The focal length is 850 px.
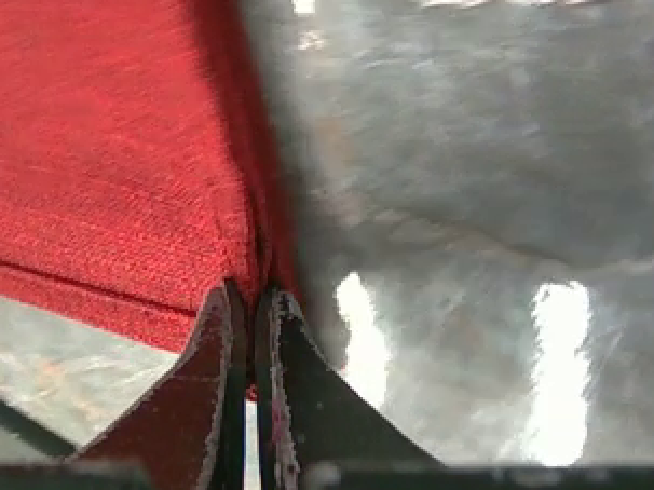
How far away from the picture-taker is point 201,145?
14.9cm

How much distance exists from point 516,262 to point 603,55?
0.118 feet

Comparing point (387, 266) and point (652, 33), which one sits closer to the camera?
point (652, 33)

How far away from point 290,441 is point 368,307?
6.8 centimetres

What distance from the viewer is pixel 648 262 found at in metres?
0.11

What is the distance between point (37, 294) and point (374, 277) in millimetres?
115

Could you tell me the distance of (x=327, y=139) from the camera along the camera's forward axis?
131mm

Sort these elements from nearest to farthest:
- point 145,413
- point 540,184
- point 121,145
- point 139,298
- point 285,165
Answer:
point 145,413 < point 540,184 < point 285,165 < point 121,145 < point 139,298

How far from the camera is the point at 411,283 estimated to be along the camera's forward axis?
140 mm

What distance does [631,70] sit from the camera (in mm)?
97

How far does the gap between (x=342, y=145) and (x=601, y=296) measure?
0.142 ft

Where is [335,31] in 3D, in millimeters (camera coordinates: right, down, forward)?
(1, -30, 118)

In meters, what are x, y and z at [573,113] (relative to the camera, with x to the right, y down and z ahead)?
(0.030, -0.016, 0.104)

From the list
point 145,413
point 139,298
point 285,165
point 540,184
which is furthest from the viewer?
point 139,298

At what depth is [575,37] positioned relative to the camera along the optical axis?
0.10 m

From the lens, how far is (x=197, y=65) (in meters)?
0.14

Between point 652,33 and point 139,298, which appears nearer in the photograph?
point 652,33

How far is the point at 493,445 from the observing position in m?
0.15

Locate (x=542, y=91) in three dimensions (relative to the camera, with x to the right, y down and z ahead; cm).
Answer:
(2.6, -1.9, 10.5)

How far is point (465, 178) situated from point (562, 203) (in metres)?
0.01

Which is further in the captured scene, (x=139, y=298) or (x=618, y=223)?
(x=139, y=298)

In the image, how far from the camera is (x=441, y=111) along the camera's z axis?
0.378ft

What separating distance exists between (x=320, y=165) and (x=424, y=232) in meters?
0.02
